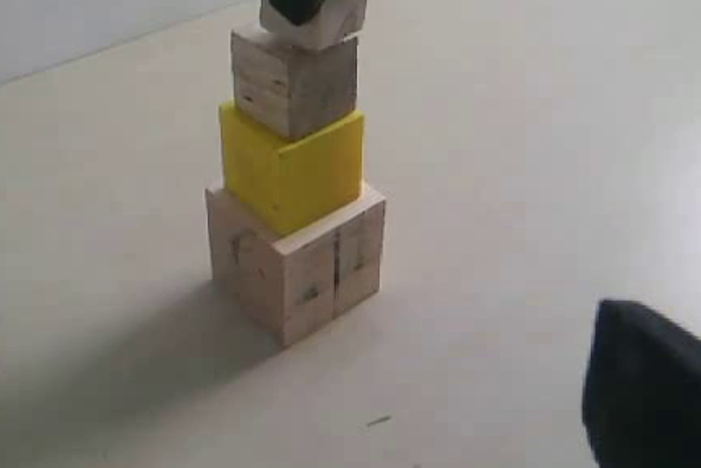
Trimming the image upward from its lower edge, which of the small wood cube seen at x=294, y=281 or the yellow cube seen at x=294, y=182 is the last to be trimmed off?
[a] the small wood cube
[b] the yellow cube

[b]

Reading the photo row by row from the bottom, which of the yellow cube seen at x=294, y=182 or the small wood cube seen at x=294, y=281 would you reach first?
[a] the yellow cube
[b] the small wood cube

[b]

